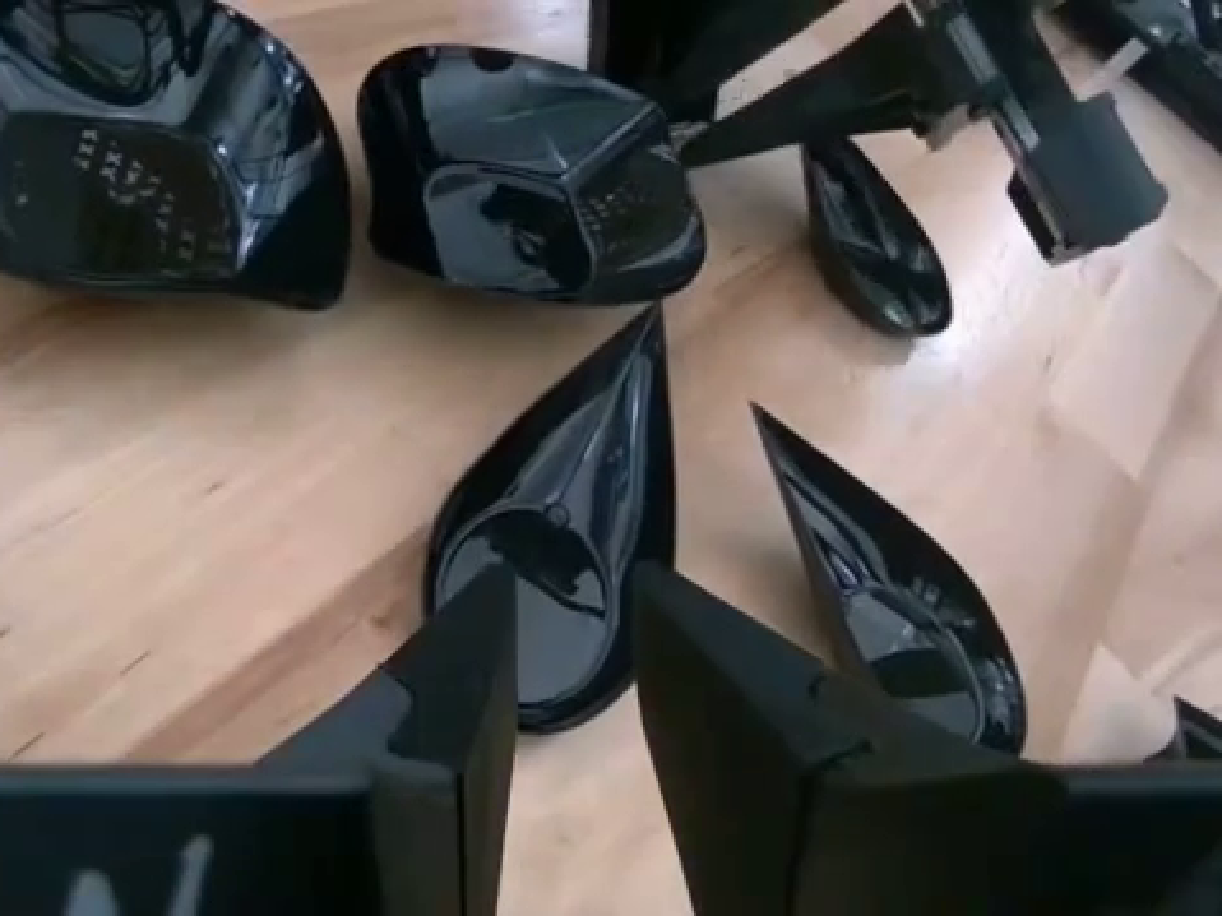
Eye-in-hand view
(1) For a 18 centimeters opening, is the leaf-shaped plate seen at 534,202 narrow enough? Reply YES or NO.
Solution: YES
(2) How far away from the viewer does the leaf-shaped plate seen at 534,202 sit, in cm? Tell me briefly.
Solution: Looks like 20.0 centimeters.
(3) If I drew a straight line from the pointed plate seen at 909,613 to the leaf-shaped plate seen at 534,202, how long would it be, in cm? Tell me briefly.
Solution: Approximately 13.0 centimeters.
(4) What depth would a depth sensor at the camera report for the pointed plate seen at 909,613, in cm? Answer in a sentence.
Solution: The depth is 18.8 centimeters.
